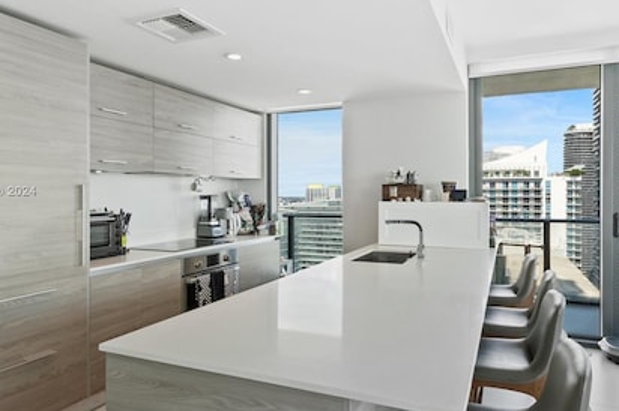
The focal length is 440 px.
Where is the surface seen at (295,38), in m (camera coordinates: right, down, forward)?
(-0.08, -1.03, 2.66)

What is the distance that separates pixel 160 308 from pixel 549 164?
3.62m

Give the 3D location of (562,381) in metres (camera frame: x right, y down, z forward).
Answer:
(0.72, 0.50, 1.23)

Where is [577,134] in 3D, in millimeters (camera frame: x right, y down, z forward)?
(2468, -659, 3923)

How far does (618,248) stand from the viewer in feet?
12.4

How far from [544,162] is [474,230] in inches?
41.1

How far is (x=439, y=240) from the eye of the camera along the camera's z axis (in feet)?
12.7

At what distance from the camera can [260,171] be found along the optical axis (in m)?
5.17

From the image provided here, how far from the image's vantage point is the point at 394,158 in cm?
442

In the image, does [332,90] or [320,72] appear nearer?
[320,72]

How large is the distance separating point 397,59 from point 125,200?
2497 millimetres

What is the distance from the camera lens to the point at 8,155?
2253 millimetres

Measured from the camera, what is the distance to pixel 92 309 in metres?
2.72

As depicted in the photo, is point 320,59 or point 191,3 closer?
point 191,3

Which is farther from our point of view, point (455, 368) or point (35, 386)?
point (35, 386)

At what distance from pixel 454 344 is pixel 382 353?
0.26 m

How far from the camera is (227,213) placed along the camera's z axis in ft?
16.0

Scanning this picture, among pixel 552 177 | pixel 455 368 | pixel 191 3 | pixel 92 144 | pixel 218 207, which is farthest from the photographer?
pixel 218 207

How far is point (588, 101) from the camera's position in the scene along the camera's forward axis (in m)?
3.88

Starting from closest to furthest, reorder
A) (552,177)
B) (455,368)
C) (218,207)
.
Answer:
(455,368), (552,177), (218,207)

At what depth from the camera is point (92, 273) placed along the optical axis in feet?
8.93

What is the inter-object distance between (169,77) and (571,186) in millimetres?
3698

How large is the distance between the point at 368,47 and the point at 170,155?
6.34 feet
